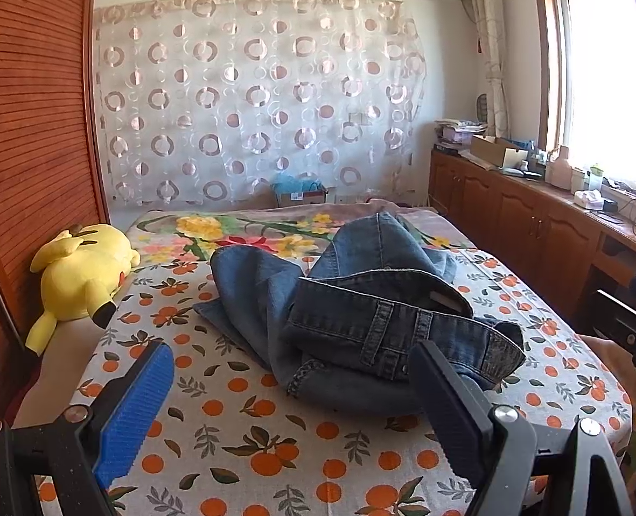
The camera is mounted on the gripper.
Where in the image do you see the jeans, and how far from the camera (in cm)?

(x=353, y=318), 28.0 centimetres

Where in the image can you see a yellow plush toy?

(x=82, y=275)

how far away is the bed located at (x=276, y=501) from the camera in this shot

The bed located at (x=276, y=501) sits about 20.4 centimetres away.

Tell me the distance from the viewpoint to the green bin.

No green bin in view, so I can't say.

